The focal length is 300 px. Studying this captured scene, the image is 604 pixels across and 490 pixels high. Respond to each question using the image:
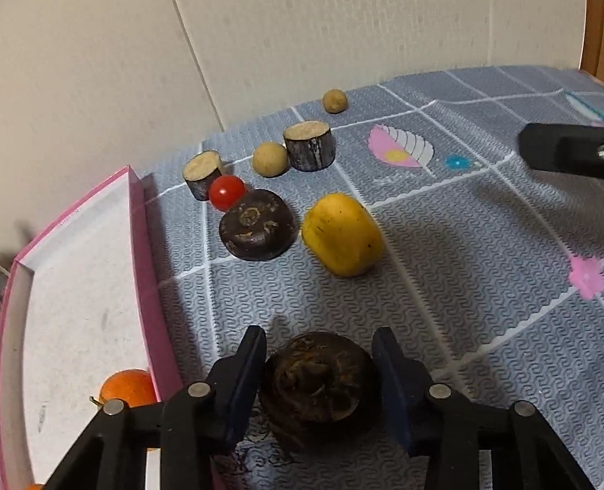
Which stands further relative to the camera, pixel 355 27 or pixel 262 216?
pixel 355 27

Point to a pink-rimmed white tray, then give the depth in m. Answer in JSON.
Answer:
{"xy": [80, 287], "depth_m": 0.196}

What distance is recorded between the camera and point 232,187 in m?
0.192

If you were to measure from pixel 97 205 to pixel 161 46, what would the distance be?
0.550ft

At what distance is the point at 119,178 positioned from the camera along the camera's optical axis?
0.242 meters

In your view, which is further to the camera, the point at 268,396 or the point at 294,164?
the point at 294,164

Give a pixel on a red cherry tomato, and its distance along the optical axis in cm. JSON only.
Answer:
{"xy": [226, 192], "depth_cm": 19.0}

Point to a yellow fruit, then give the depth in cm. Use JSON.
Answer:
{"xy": [342, 234], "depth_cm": 14.2}

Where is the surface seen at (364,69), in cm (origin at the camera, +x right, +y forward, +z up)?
(7.0, 29.7, 20.6)

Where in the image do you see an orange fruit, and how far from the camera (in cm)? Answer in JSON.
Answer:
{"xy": [129, 388], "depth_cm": 9.9}

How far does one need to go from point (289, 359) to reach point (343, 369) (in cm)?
2.0

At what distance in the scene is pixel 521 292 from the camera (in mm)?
121

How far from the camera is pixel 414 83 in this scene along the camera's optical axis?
11.35 inches

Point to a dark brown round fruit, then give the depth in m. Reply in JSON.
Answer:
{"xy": [318, 390], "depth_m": 0.092}

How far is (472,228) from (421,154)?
0.260 ft

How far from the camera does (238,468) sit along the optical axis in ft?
0.328

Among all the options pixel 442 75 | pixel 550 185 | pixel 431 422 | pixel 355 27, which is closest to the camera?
pixel 431 422

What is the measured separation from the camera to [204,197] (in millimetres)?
219

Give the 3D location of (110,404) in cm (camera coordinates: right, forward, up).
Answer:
(-5.7, 6.4, -4.6)

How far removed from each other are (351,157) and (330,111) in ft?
0.266

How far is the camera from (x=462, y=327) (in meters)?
0.121

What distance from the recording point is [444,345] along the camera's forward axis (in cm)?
11.8
